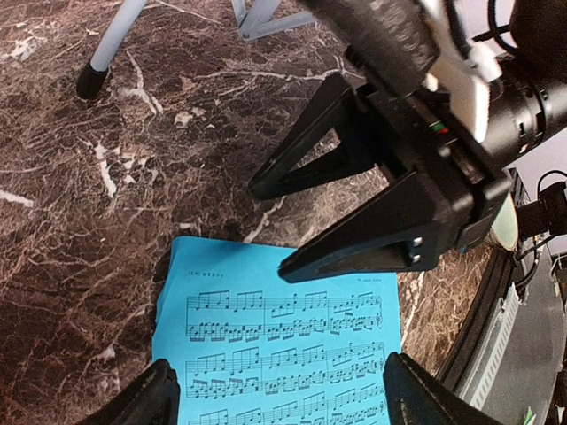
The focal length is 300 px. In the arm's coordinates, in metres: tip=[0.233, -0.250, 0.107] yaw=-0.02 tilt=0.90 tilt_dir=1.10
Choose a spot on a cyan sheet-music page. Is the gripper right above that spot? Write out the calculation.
Cyan sheet-music page: pixel (283, 354)
Where the gripper would land: (208, 352)
Error right in the picture ≈ 0.053 m
Error up in the picture ≈ -0.004 m
Picture right, in the arm's axes = (cos(yaw), sin(yaw)) = (cos(-0.02), sin(-0.02)) = (1.000, -0.020)
Picture up, in the arm's axes = (-sin(yaw), cos(yaw)) = (0.020, 1.000)
Move = error right · picture right + error up · picture up = 0.053 · (1.000, -0.020) + (-0.004) · (0.020, 1.000) = (0.053, -0.005) m
Target = tip + move = (0.233, -0.250) + (0.053, -0.005) = (0.286, -0.255) m
Distance to move = √(0.053² + (-0.005)²) = 0.053 m
Lined up (within 0.02 m)? 0.053 ≥ 0.02, so no
